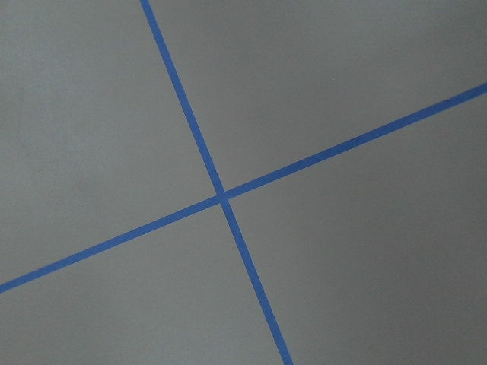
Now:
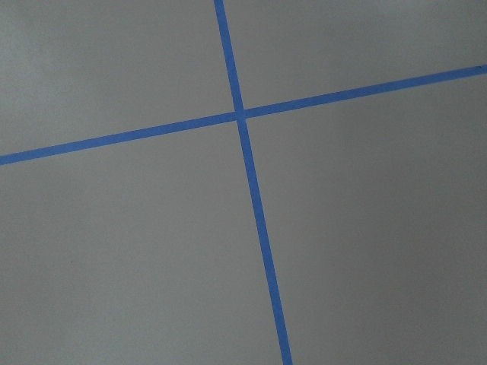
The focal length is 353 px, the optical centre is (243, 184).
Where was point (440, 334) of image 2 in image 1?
out of view
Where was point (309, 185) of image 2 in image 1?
[299, 250]
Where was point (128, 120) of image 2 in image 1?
[125, 222]
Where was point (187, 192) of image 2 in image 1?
[189, 277]
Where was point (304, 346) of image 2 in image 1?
out of view
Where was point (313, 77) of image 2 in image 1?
[282, 148]
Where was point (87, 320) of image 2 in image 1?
out of view
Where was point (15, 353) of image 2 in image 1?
out of view
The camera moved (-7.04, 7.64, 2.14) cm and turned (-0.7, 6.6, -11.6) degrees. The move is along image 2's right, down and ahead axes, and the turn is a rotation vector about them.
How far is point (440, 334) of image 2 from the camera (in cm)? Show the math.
In image 1: out of view, so can't triangulate
Depth by eye ≈ 37.7 cm
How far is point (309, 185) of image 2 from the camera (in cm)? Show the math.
In image 1: (299, 250)
Lens distortion: small
Corrected for the turn = (299, 250) rotated by (0.7, -6.6, 11.6) degrees = (244, 251)
Disparity in y = 251 - 185 = 66 px
Pixels from centre = 251 - 184 = 67 px
Depth = (focal length · move down - pixels from centre · move ahead) / disparity = (353 · 7.64 - 67 · 2.14) / 66 = (2696.92 - 143.38) / 66 = 2553.54 / 66 = 38.7 cm
